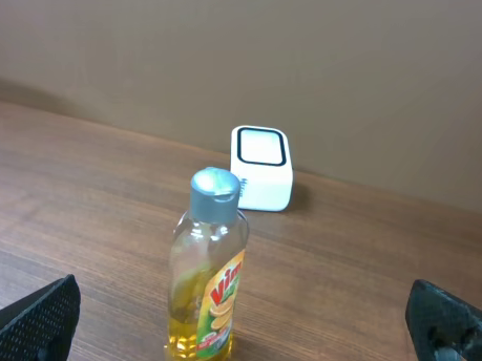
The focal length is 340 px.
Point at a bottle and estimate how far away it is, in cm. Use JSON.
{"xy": [212, 229], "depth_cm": 21.0}
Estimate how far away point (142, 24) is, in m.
0.613
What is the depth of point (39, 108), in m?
0.767
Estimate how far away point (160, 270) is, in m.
0.361
